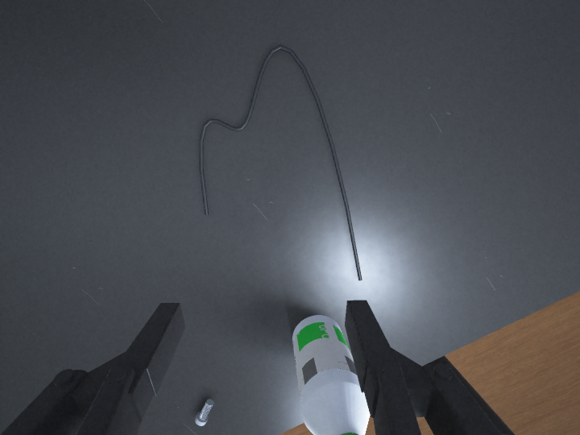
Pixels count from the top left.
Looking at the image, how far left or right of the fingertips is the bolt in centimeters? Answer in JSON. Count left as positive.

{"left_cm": 9.6}

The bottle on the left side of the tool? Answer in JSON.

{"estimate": false}

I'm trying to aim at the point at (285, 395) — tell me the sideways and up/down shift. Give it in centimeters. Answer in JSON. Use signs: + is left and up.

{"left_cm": -0.6, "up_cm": -28.1}

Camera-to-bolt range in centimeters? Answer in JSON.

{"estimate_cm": 34.4}

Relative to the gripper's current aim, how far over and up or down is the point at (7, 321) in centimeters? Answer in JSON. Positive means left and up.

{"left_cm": 30.8, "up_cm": -15.4}

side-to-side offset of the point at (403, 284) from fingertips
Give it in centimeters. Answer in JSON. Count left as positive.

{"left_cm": -15.4}

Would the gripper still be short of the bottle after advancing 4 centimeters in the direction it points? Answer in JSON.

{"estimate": true}

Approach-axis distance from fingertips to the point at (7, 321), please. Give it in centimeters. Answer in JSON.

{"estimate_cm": 15.1}

